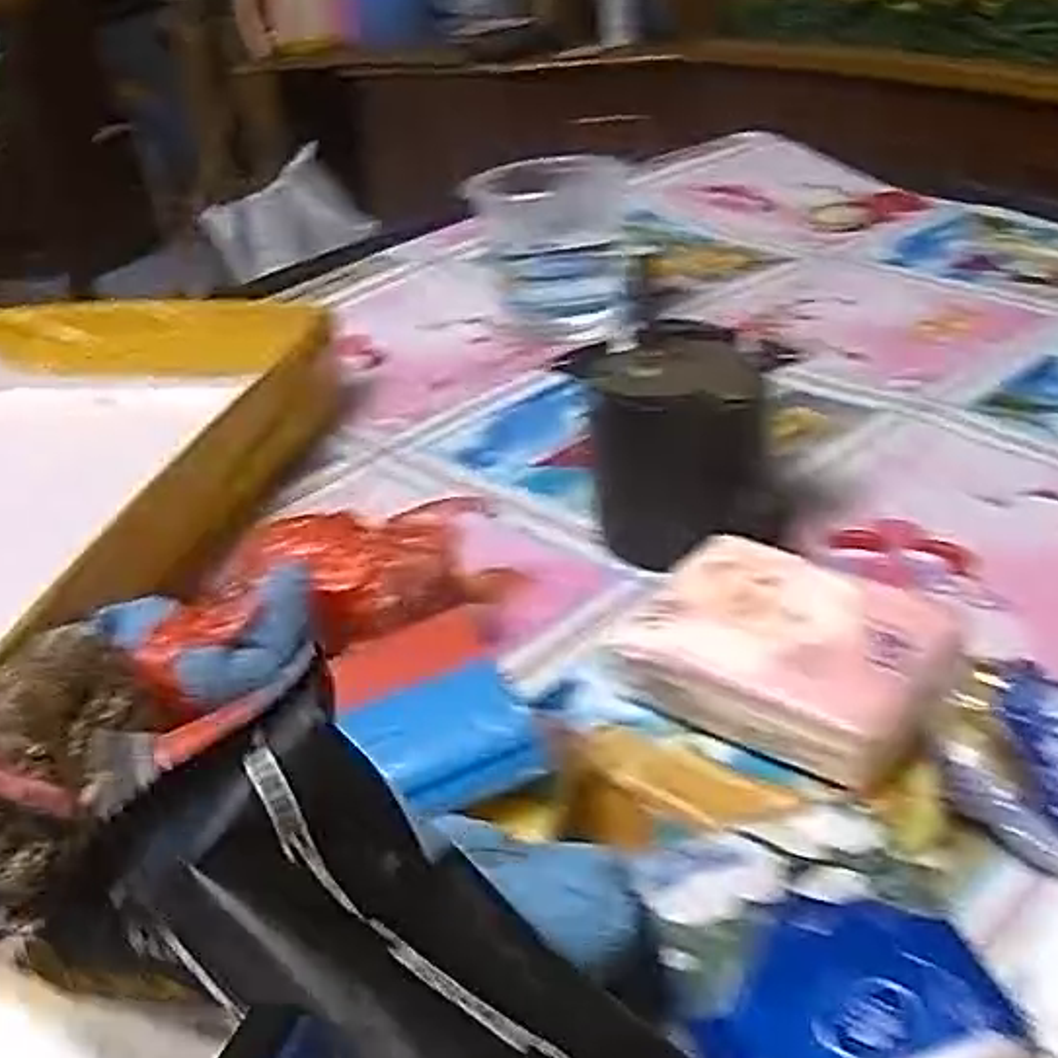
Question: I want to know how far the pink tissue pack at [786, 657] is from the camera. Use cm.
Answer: 29.0 cm.

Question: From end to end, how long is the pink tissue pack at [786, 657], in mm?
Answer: 77 mm.

